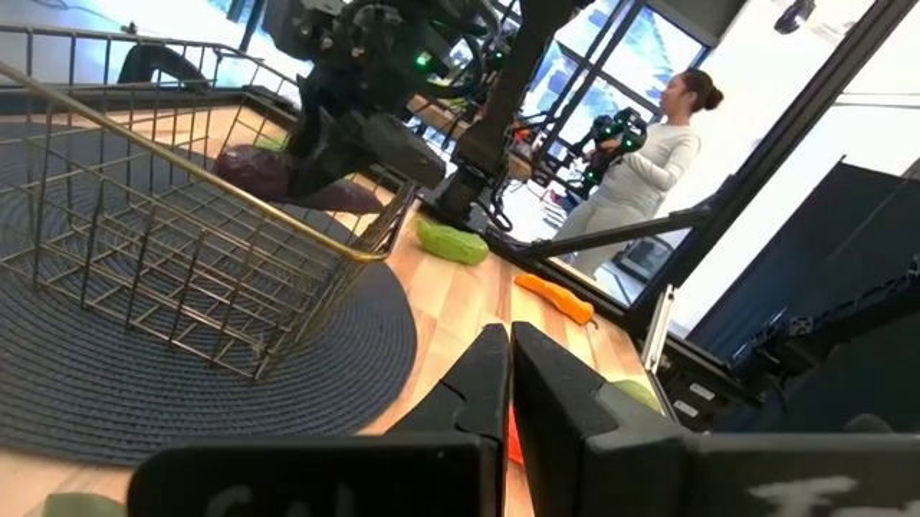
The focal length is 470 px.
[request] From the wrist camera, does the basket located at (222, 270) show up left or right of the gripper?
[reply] Left
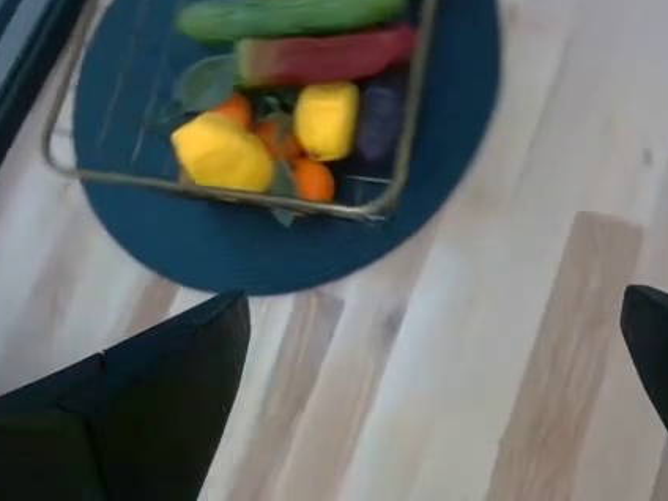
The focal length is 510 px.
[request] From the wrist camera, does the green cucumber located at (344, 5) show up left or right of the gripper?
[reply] Left
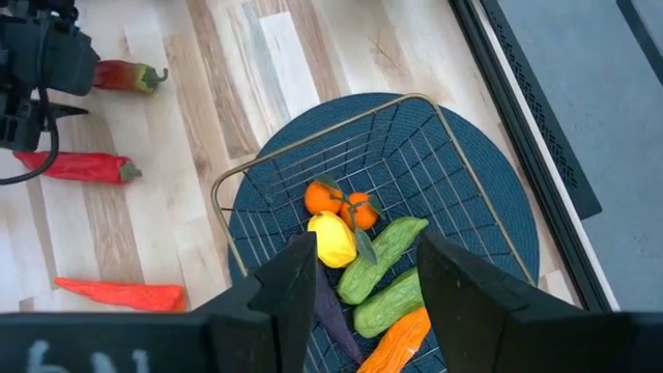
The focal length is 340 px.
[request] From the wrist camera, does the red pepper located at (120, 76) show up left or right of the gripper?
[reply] Left
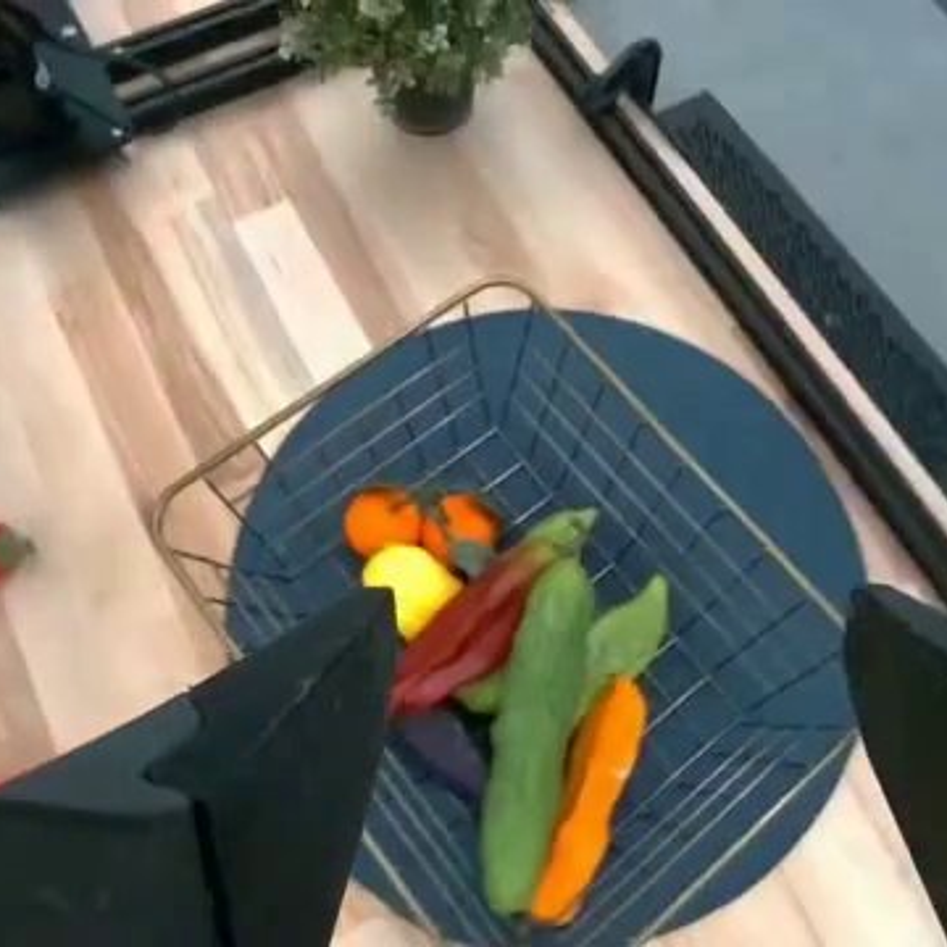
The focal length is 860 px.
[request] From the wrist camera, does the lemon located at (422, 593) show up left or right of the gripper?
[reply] Left
